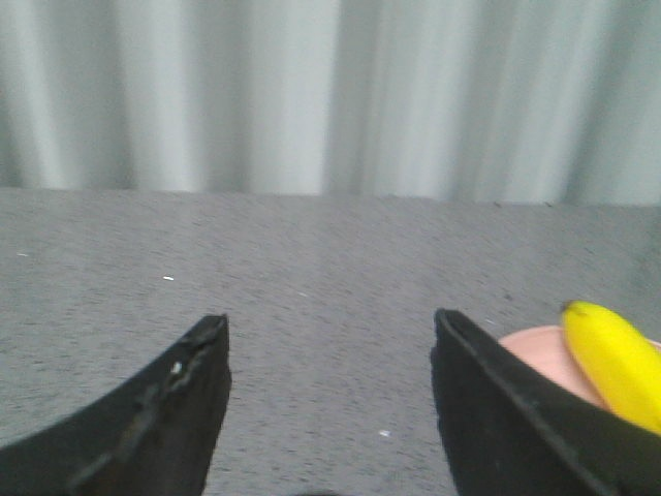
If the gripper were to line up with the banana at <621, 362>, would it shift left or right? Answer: right
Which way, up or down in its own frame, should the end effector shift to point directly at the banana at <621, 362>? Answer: down
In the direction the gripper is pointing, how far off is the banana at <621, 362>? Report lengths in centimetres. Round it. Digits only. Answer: 16
